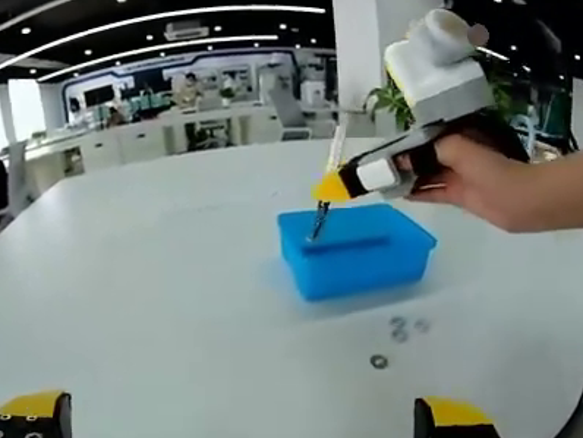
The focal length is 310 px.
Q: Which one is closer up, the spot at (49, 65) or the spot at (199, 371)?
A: the spot at (199, 371)
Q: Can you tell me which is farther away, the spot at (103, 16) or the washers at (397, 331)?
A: the spot at (103, 16)
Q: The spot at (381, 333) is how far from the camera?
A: 0.279m
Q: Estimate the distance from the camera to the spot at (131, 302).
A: 0.315m
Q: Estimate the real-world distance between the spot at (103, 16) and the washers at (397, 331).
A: 5.026m
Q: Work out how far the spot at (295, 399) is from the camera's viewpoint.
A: 0.213m
